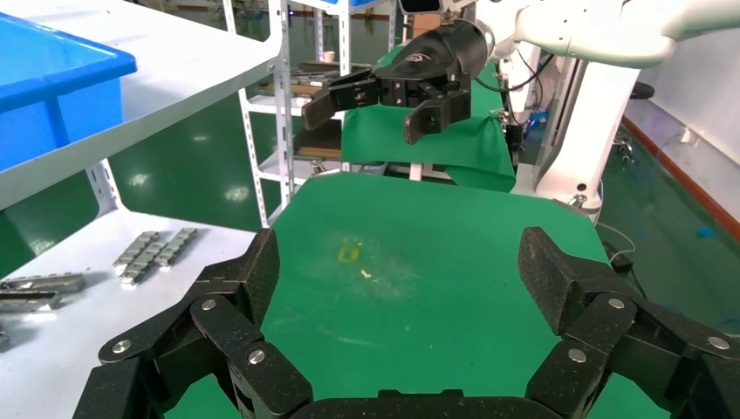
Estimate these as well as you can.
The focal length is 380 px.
Input: what is distance of the surface at x=159, y=277 to the camera
Measure in centimetres.
Output: 72.2 centimetres.
Input: What's the 3D distance the surface at x=229, y=199 to the surface at x=469, y=175, in centimetres?
Output: 153.7 centimetres.
Input: Depth check: is the surface at x=469, y=175 in front of the surface at x=448, y=248 from the camera's point of view?
Output: No.
Input: Compute the depth of the surface at x=149, y=232 in camera coordinates. Measure in centimetres.
Output: 80.7 centimetres.
Input: Compared with the surface at x=229, y=199, is the surface at x=160, y=84 closer to the camera?
Output: Yes.
